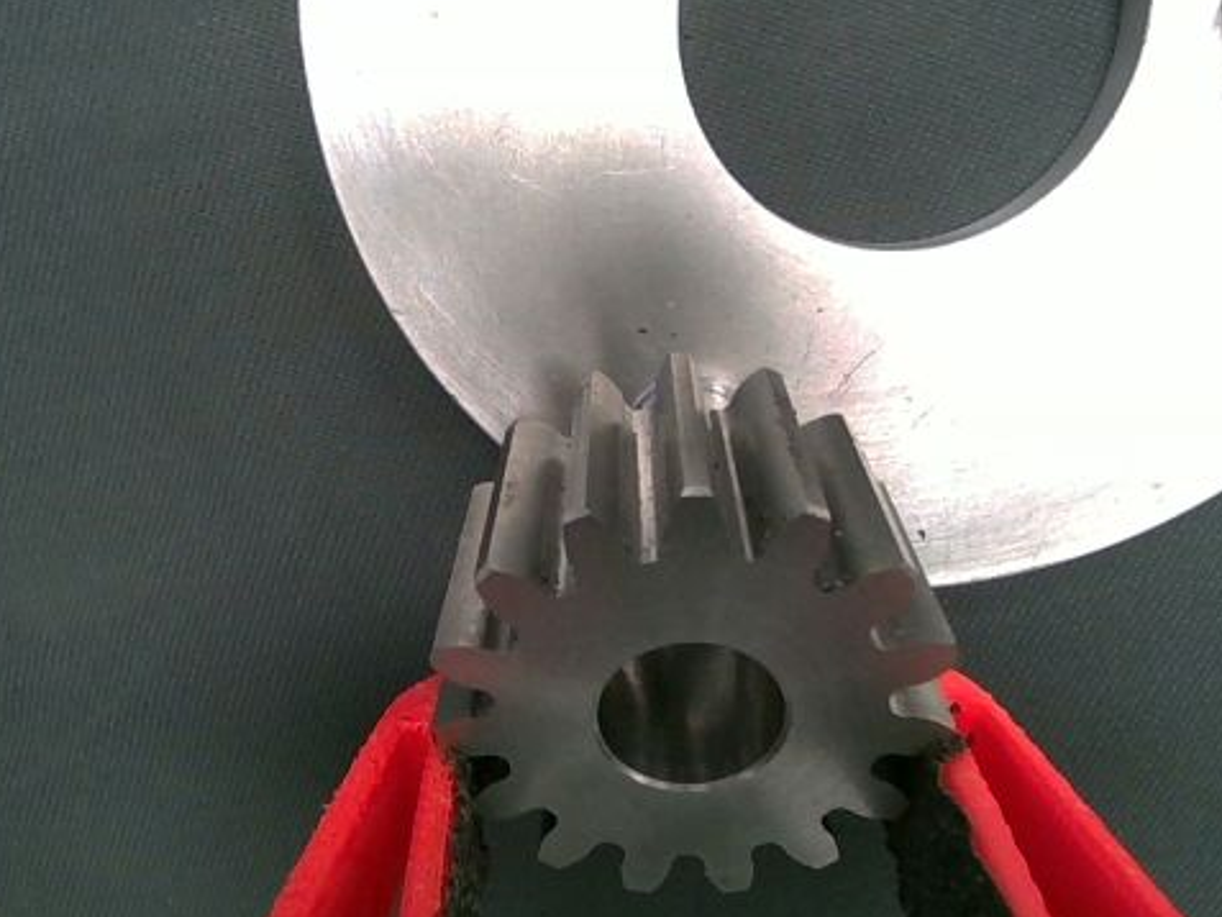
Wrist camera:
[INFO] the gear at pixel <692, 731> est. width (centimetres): 3.9
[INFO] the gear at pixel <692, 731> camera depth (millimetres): 85
